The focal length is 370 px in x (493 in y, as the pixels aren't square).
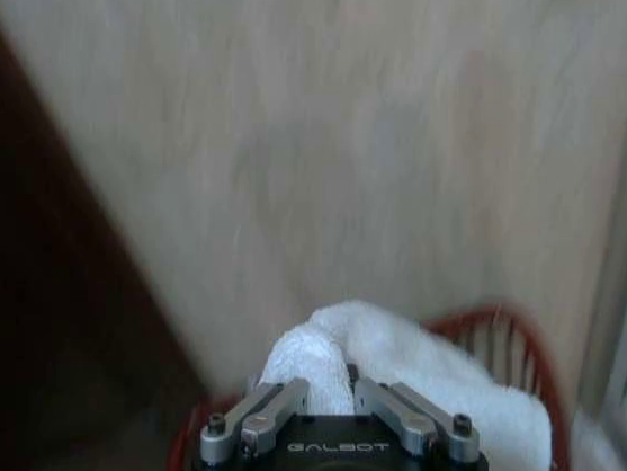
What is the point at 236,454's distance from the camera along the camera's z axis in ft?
0.42

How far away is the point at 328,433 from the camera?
13.9cm

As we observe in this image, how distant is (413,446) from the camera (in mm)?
125

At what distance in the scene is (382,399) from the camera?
148 millimetres

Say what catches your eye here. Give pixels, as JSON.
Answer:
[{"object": "towel", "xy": [310, 365]}]

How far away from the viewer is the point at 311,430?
0.463ft

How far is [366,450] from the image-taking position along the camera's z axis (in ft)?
0.42

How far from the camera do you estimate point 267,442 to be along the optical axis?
127mm

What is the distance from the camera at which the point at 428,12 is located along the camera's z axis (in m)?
0.31
